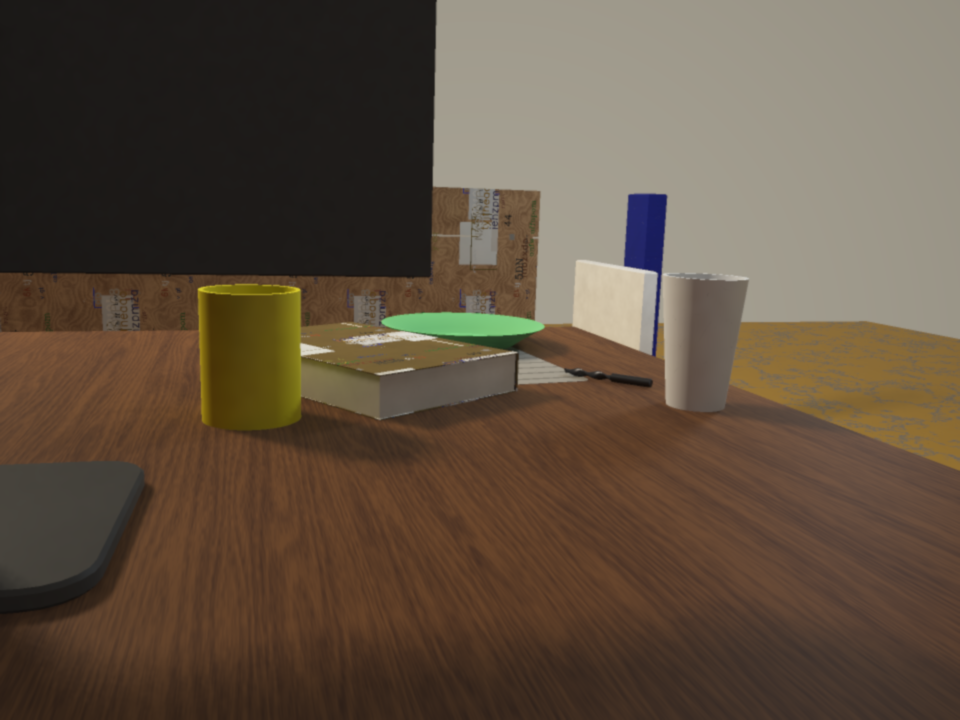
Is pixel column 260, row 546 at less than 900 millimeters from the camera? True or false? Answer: true
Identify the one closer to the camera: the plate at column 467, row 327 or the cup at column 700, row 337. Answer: the cup
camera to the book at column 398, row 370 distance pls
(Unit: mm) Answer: around 638 millimeters
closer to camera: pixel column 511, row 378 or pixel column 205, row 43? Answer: pixel column 205, row 43
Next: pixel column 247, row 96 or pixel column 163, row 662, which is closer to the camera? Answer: pixel column 163, row 662
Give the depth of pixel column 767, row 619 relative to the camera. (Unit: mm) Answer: around 337 millimeters
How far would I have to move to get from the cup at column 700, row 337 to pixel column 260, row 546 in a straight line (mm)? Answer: around 414 millimeters
